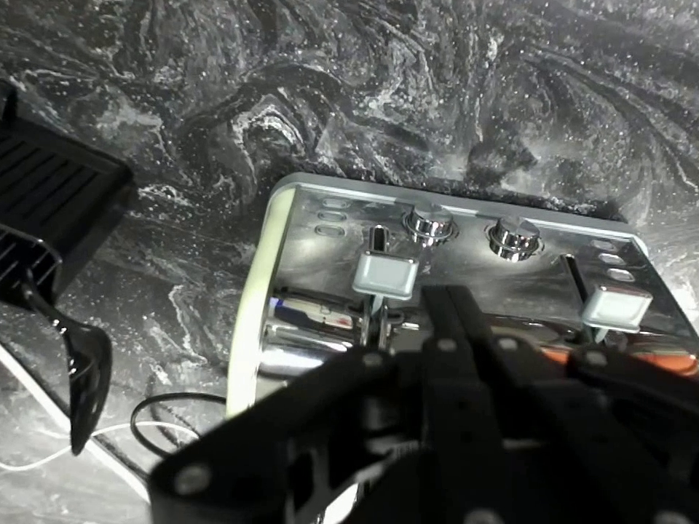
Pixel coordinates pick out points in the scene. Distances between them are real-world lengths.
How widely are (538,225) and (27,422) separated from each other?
1.746ft

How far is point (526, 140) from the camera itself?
37.4cm

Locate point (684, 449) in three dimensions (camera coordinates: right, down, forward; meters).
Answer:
(0.065, 0.037, 0.104)

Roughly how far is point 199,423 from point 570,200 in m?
0.403

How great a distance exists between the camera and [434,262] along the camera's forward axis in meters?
0.335

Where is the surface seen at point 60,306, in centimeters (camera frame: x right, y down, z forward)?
(-25.2, 3.9, 46.3)

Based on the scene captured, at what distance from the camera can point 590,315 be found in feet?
0.936

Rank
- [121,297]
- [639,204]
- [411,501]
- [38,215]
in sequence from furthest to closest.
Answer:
[121,297] > [639,204] > [38,215] > [411,501]

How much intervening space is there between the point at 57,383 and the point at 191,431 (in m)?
0.136

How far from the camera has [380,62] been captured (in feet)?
1.134

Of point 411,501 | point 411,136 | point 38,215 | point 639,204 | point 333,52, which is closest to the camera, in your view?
point 411,501

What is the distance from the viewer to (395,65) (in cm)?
34.7

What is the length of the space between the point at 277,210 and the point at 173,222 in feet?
0.389

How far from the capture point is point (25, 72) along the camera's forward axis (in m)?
0.358

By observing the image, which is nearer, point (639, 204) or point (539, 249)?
point (539, 249)

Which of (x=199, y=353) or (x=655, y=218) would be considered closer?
(x=655, y=218)

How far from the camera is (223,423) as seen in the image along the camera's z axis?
0.327 feet

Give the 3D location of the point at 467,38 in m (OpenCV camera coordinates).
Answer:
(0.074, -0.141, 0.337)

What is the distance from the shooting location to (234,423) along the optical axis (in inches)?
3.88

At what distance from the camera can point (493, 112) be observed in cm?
36.3

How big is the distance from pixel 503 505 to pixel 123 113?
1.218ft

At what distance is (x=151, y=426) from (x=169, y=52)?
0.373 meters

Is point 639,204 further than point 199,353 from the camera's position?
No
